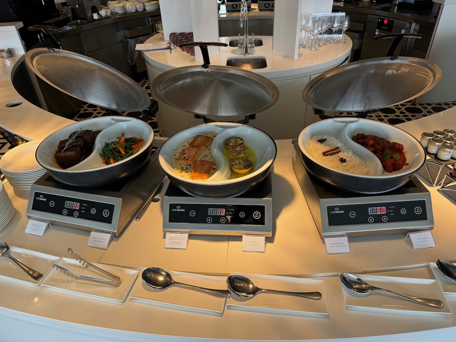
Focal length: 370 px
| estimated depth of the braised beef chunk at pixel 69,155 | 114.4 cm. |
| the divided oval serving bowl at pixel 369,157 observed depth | 111.2 cm. |
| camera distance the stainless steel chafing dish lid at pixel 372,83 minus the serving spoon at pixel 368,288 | 28.3 cm. |
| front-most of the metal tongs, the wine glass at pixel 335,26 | The metal tongs. |
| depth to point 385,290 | 91.7 cm. |
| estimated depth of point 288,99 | 217.5 cm. |
